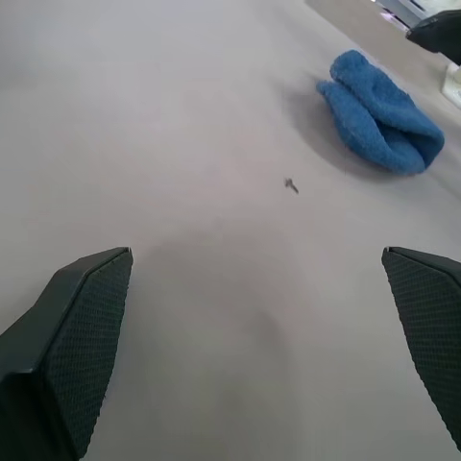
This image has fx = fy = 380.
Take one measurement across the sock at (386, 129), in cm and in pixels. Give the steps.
Real span: about 8.3 cm
Edge pixels: (330, 76), (427, 167)
Apparent span = sqrt((427 - 330)^2 + (167 - 76)^2) = 133 px
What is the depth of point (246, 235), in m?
0.143
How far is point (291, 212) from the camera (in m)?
0.163
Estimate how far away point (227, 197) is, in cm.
15.2
